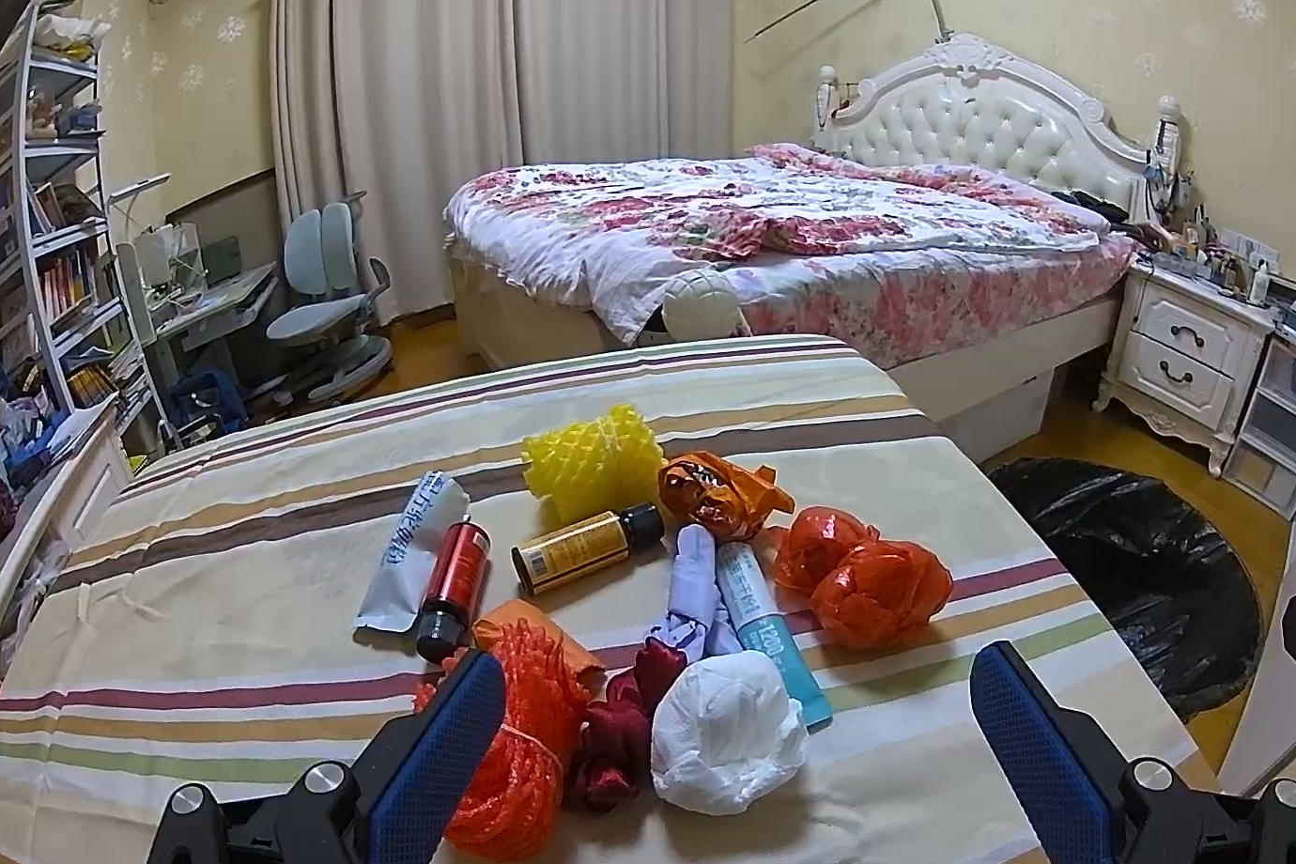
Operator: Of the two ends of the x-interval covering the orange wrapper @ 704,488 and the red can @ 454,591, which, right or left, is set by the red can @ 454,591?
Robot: left
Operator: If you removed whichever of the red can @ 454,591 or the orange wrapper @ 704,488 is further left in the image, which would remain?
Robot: the orange wrapper
